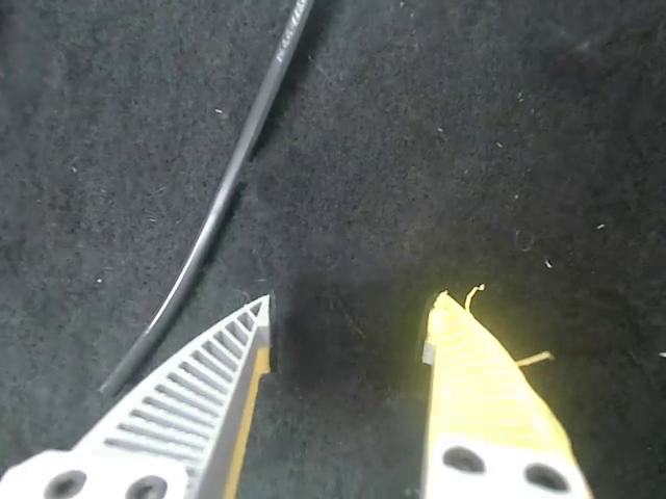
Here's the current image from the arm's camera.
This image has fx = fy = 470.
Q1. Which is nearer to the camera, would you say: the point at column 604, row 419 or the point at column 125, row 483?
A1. The point at column 125, row 483.

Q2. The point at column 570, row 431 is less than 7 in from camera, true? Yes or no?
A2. Yes.

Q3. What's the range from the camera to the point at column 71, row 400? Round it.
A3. 6 in.

